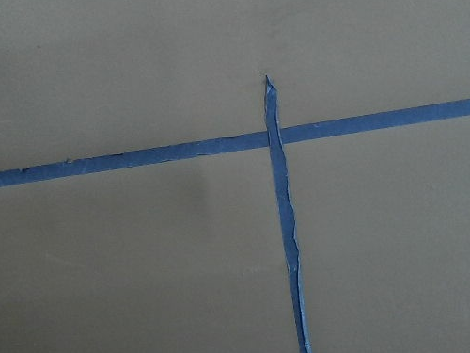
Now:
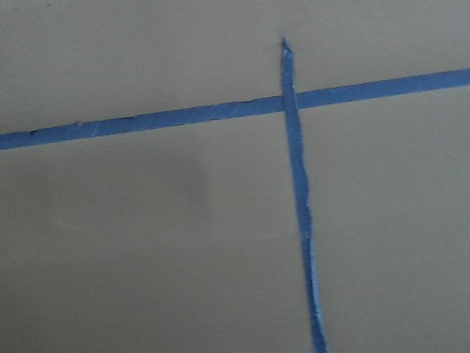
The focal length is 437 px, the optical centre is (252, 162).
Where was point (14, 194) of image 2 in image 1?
[7, 231]
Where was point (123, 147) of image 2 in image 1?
[113, 183]
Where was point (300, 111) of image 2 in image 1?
[284, 146]
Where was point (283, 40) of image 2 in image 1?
[266, 77]
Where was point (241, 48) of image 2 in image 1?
[226, 86]
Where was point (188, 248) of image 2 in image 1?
[177, 282]
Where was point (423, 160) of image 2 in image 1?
[406, 192]
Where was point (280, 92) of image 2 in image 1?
[265, 128]
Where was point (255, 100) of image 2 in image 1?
[240, 136]
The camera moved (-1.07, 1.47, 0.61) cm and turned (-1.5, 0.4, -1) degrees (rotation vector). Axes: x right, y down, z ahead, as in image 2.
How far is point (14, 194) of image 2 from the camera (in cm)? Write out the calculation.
In image 1: (7, 231)
Lens distortion: small
With the camera's turn undone = (7, 231) rotated by (1.5, -0.4, 1) degrees = (3, 215)
Shift in y = 215 - 194 = 21 px
Pixels from centre = 215 - 162 = 53 px
Depth = (focal length * move down - pixels from centre * move ahead) / shift = (437 * 1.47 - 53 * 0.61) / 21 = (642.39 - 32.33) / 21 = 610.06 / 21 = 29.1 cm
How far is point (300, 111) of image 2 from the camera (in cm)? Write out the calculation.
In image 1: (284, 146)
Lens distortion: small
With the camera's turn undone = (284, 146) rotated by (1.5, -0.4, 1) degrees = (281, 135)
Shift in y = 135 - 111 = 24 px
Pixels from centre = 135 - 162 = -27 px
Depth = (focal length * move down - pixels from centre * move ahead) / shift = (437 * 1.47 - (-27) * 0.61) / 24 = (642.39 - (-16.47)) / 24 = 658.86 / 24 = 27.5 cm
